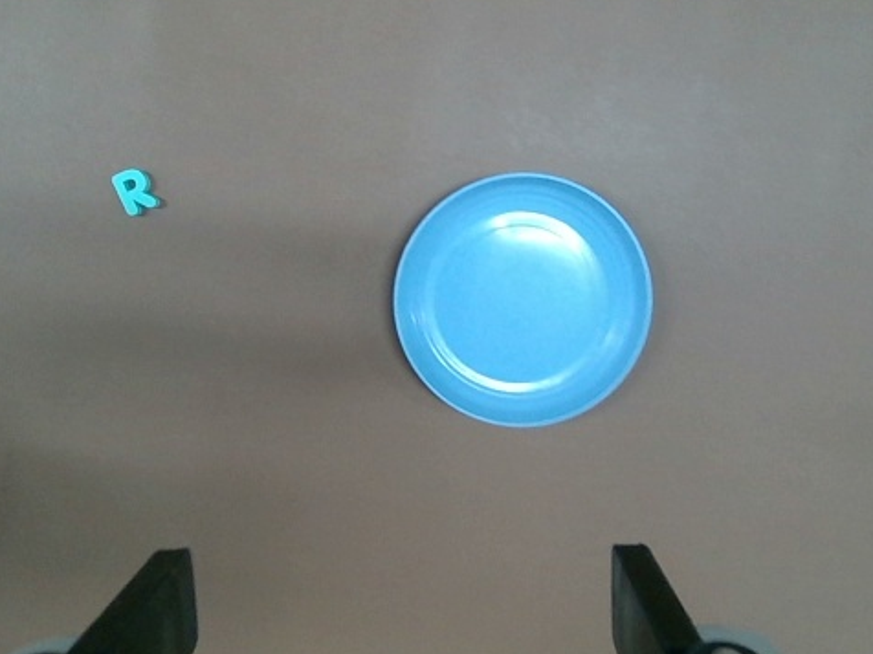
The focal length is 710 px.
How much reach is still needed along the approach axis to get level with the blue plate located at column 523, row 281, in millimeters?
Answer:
about 397 millimeters
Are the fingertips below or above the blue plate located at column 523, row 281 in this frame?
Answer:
below
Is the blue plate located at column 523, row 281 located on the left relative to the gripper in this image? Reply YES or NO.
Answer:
NO
